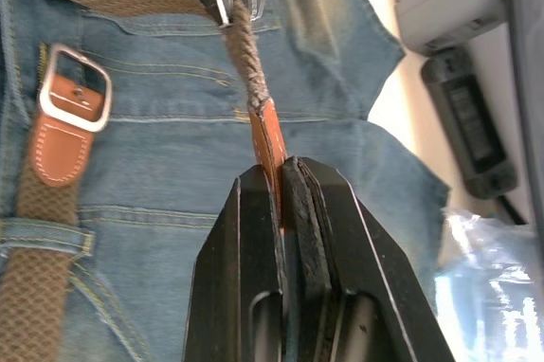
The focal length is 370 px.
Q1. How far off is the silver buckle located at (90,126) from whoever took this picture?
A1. The silver buckle located at (90,126) sits about 20.5 centimeters away.

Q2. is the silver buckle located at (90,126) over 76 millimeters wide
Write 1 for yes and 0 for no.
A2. 0

